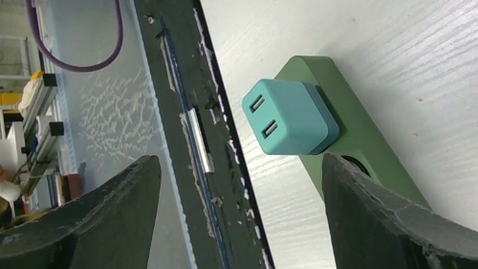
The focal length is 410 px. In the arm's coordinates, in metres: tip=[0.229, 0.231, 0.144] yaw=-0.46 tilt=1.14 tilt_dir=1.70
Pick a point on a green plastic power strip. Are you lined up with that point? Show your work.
Green plastic power strip: at (362, 146)
Spot straight below the gripper: (425, 139)
Gap right in the picture ≈ -0.026 m
Gap up in the picture ≈ -0.005 m
Picture right, in the arm's axes = (cos(yaw), sin(yaw)) = (cos(-0.46), sin(-0.46)) = (0.896, -0.444)
Picture up, in the arm's axes = (-sin(yaw), cos(yaw)) = (0.444, 0.896)
Move = gap right · picture right + gap up · picture up = -0.026 · (0.896, -0.444) + (-0.005) · (0.444, 0.896) = (-0.026, 0.007) m
Goal = tip + move = (0.229, 0.231) + (-0.026, 0.007) = (0.203, 0.238) m
Length of the move = √((-0.026)² + 0.007²) = 0.027 m
Lined up (within 0.02 m)? 0.027 ≥ 0.02, so no
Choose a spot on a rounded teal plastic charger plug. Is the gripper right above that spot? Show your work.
Rounded teal plastic charger plug: at (292, 121)
Spot straight below the gripper: (425, 139)
Gap right in the picture ≈ -0.039 m
Gap up in the picture ≈ 0.012 m
Picture right, in the arm's axes = (cos(yaw), sin(yaw)) = (cos(-0.46), sin(-0.46)) = (0.896, -0.444)
Picture up, in the arm's axes = (-sin(yaw), cos(yaw)) = (0.444, 0.896)
Move = gap right · picture right + gap up · picture up = -0.039 · (0.896, -0.444) + 0.012 · (0.444, 0.896) = (-0.030, 0.028) m
Goal = tip + move = (0.229, 0.231) + (-0.030, 0.028) = (0.199, 0.259) m
Length of the move = √((-0.030)² + 0.028²) = 0.041 m
Lined up (within 0.02 m)? 0.041 ≥ 0.02, so no
